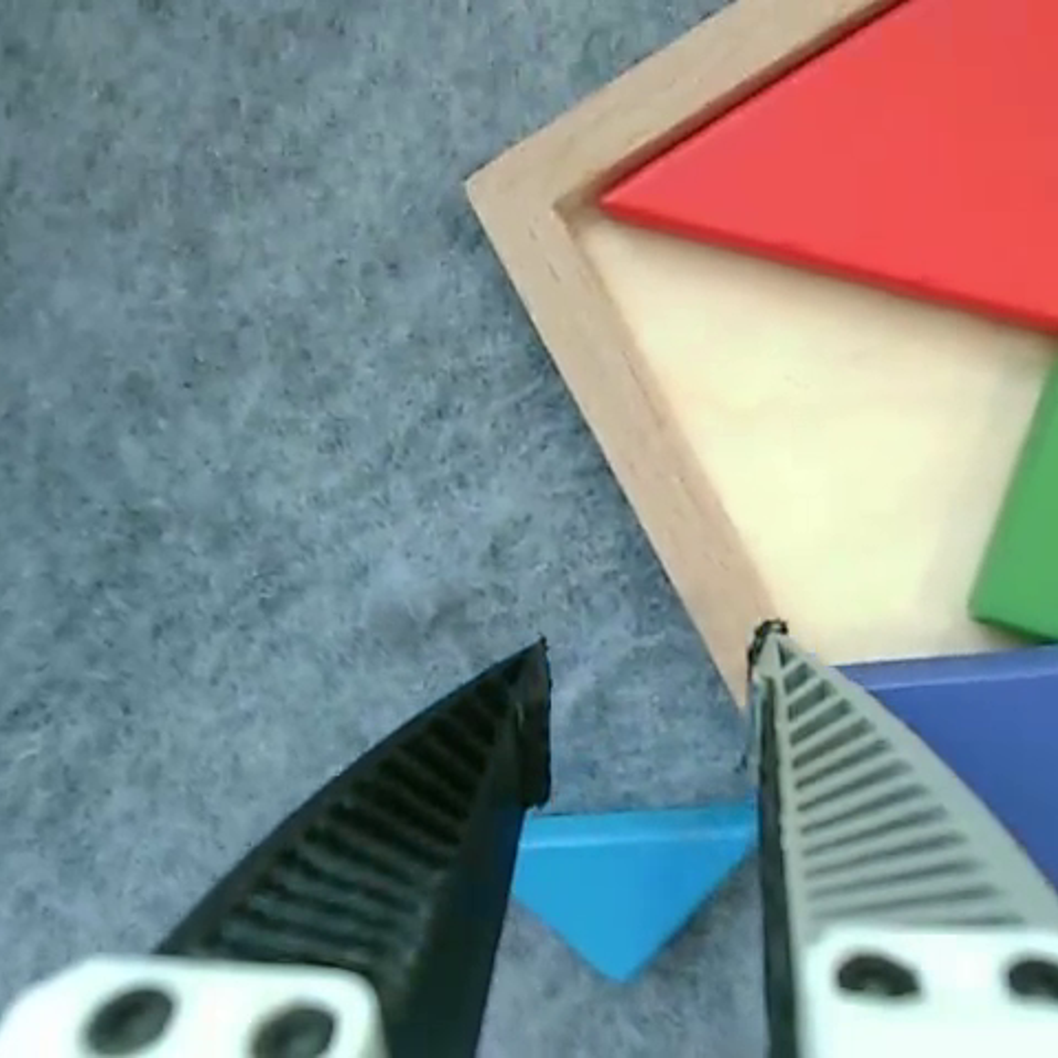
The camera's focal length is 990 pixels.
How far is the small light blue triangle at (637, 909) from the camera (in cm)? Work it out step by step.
True size: about 2.2 cm
Edge pixels: (630, 812), (642, 966)
Apparent size = sqrt((642 - 630)^2 + (966 - 812)^2) = 154 px
Distance from the camera = focal length * true size / apparent size = 990 * 2.2 / 154 = 14.1 cm
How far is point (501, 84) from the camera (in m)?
0.146
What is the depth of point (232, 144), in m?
0.156
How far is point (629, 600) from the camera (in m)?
0.150
